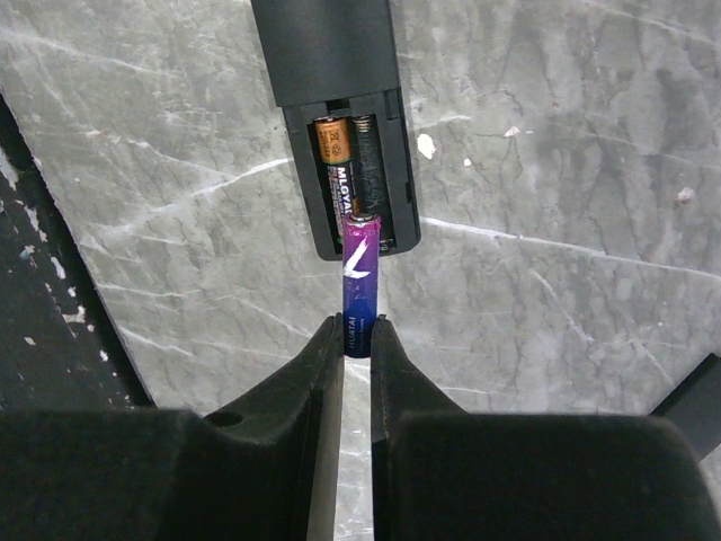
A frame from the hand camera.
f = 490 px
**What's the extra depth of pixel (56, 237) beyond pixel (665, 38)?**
About 1.6 inches.

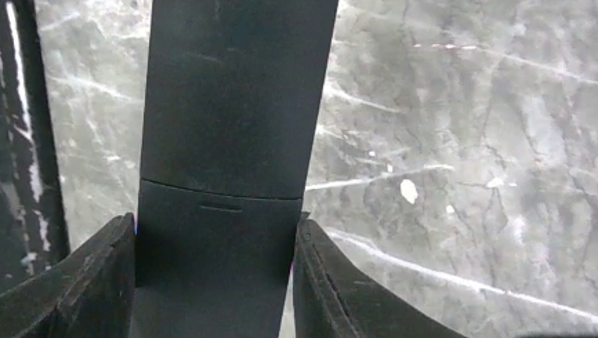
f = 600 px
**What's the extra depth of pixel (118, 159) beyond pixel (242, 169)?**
About 3.8 inches.

